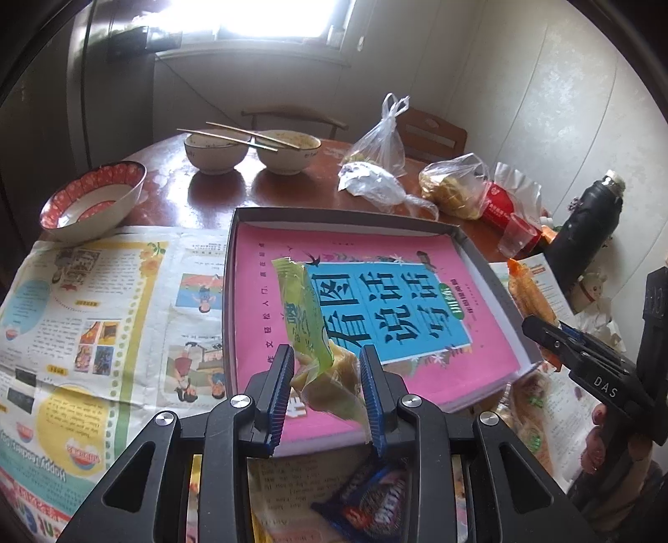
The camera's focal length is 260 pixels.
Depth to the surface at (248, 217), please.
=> 25.6 centimeters
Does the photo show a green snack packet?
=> yes
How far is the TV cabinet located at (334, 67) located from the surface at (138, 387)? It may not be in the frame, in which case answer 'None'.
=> None
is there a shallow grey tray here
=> yes
